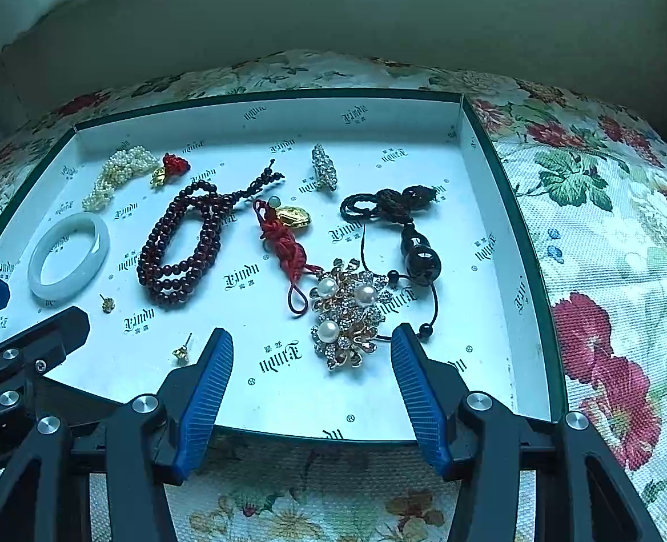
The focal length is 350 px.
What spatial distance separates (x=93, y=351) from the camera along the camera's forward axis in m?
0.148

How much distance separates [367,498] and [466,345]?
0.255 feet

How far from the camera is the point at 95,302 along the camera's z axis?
165 millimetres

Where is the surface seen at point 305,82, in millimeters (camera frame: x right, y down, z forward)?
(-25, -180, 300)

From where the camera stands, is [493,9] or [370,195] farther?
[493,9]

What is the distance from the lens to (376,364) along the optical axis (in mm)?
144

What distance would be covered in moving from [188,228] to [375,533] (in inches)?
7.26

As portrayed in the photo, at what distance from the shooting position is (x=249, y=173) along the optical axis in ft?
0.717

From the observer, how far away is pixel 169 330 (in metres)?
0.156

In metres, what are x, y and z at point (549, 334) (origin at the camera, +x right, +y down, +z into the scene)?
(0.082, 0.025, 0.113)

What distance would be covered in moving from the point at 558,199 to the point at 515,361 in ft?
0.424

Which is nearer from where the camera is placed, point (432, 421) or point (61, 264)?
point (432, 421)

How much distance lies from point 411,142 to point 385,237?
0.091m

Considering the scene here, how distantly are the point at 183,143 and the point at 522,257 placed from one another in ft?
0.810

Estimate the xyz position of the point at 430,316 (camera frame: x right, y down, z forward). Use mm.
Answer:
(45, 21, 156)

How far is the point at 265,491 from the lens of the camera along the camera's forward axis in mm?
116

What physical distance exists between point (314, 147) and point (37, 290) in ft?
0.671

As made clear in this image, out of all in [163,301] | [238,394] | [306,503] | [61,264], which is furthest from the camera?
[61,264]

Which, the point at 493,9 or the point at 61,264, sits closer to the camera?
the point at 61,264

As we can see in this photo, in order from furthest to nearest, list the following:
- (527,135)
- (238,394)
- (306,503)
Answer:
(527,135), (238,394), (306,503)

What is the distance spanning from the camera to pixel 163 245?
0.177m

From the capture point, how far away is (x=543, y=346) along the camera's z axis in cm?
11.6

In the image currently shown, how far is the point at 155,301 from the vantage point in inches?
6.51
